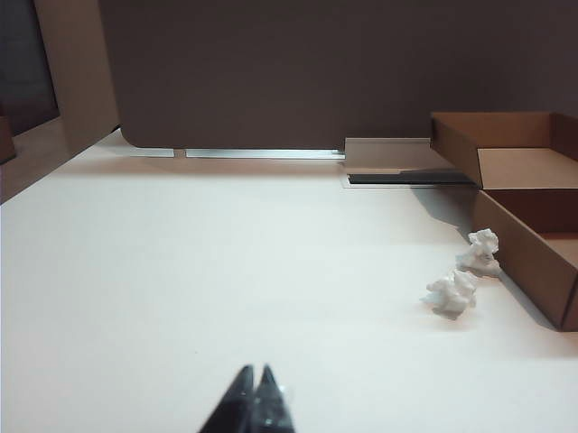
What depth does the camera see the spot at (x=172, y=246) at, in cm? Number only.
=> 48.9
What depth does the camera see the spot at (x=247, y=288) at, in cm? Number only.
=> 41.4
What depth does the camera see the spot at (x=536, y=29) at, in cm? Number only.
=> 68.0
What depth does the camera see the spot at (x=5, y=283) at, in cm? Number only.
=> 41.9
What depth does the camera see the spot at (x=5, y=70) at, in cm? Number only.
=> 297.2
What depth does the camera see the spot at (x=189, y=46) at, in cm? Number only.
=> 70.2
